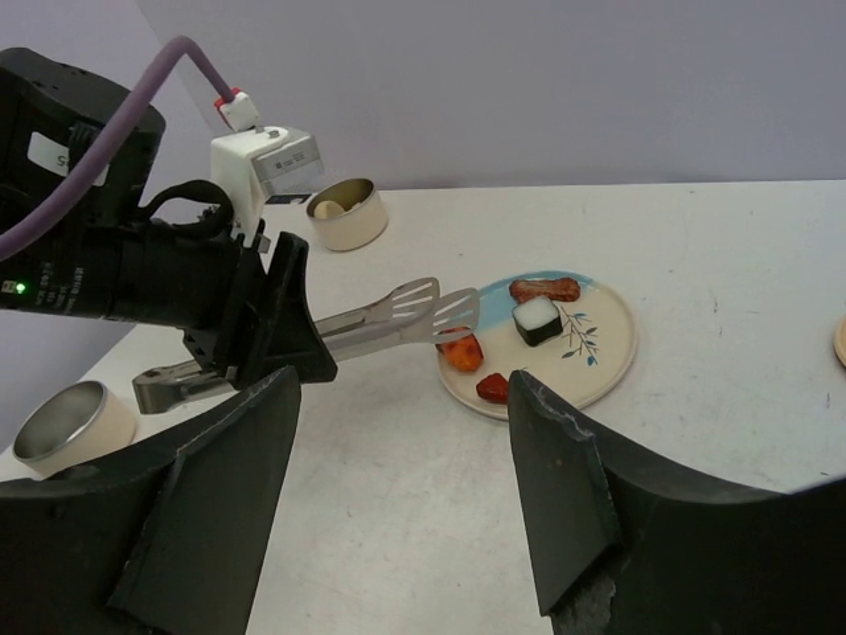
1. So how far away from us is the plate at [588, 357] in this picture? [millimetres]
507 mm
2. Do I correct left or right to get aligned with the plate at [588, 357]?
right
